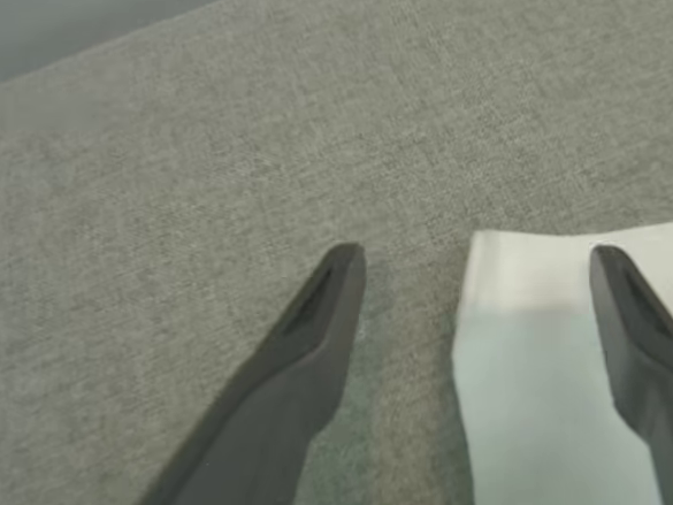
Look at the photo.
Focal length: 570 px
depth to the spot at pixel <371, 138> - 5.4 inches.
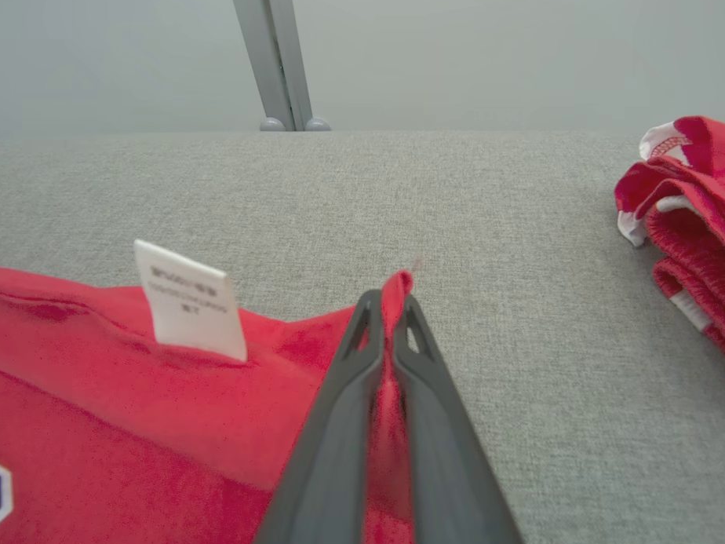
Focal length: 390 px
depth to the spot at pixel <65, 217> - 9.7 inches.
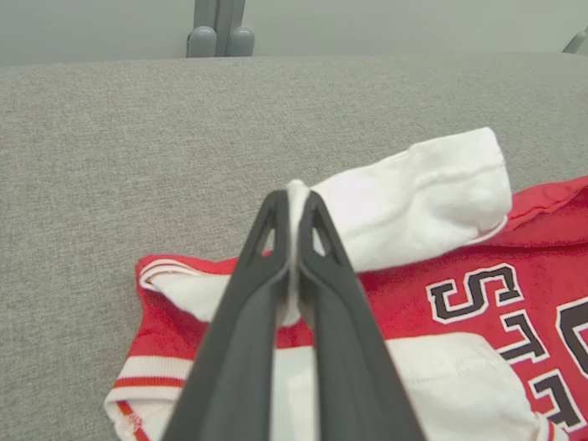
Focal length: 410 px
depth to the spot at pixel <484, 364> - 7.5 inches.
